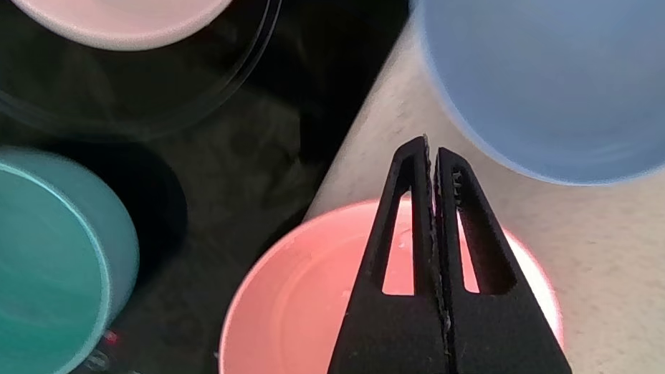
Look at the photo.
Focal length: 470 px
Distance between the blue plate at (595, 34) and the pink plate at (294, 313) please 10 inches
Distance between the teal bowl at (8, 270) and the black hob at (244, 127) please 6 inches
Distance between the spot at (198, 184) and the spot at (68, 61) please 4 inches
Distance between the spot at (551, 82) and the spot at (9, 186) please 12 inches
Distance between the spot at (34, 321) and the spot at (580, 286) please 13 inches
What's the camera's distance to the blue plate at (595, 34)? 10 inches
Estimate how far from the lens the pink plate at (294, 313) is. 11 inches
